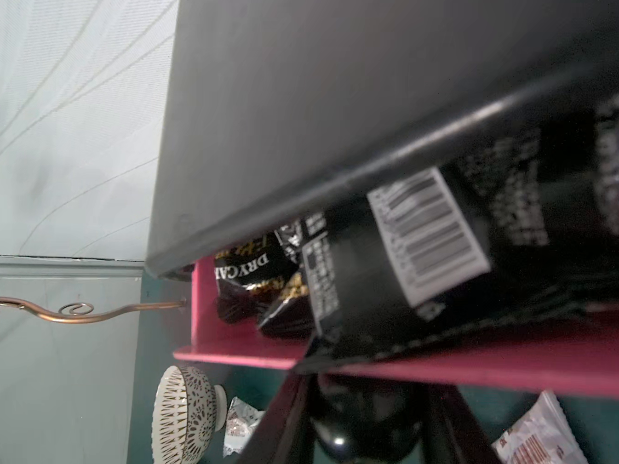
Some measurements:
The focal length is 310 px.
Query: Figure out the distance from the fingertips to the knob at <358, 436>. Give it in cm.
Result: 2.6
